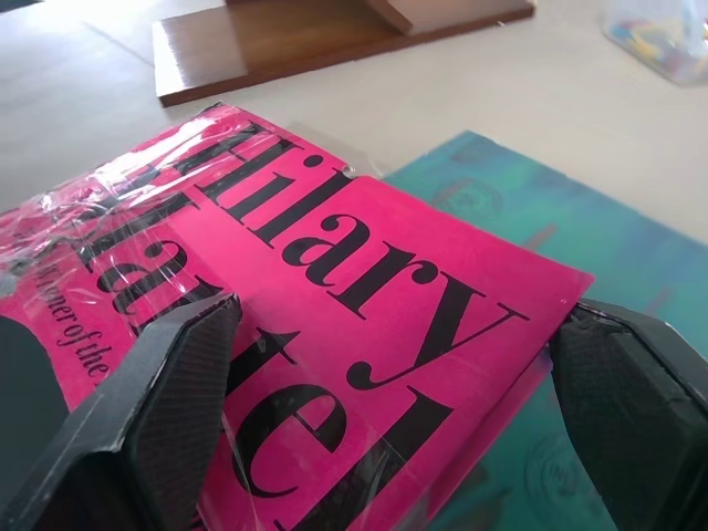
estimated depth of the spot at column 238, row 427 (mm): 91
camera depth of the spot at column 246, row 503 (mm): 81
the spot at column 363, row 465 range from camera (mm): 81
farther from viewpoint the spot at column 368, row 196 vs the spot at column 226, row 326: spot at column 368, row 196
farther from viewpoint the spot at column 89, row 18 vs the spot at column 279, row 430: spot at column 89, row 18
